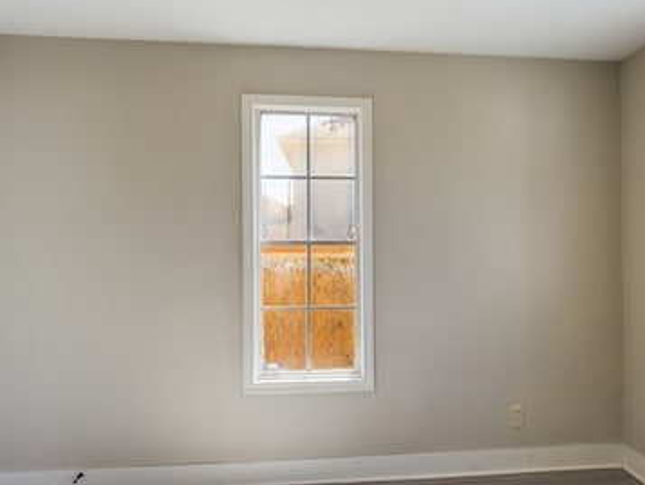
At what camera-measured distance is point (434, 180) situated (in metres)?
3.38

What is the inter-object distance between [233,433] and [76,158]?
1.76 m

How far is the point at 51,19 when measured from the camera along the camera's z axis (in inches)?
124

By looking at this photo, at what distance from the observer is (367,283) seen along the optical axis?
11.0 feet

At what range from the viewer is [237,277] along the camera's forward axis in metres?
3.38

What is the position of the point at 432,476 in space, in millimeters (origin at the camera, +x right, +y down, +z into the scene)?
(653, 1364, 3320)

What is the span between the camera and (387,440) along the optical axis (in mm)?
3365

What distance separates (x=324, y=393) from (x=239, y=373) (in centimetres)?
49

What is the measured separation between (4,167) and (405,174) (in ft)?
7.19

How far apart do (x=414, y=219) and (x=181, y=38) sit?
1.65 meters

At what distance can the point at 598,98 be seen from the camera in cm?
337

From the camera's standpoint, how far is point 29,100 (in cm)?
341

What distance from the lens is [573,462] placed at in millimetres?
3335

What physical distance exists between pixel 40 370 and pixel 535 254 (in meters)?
2.87

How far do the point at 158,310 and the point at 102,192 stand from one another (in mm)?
718

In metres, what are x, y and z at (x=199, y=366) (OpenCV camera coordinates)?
(-0.67, 0.69, 3.39)

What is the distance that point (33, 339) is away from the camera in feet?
11.2

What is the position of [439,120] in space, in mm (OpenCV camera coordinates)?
(711, -730, 3381)
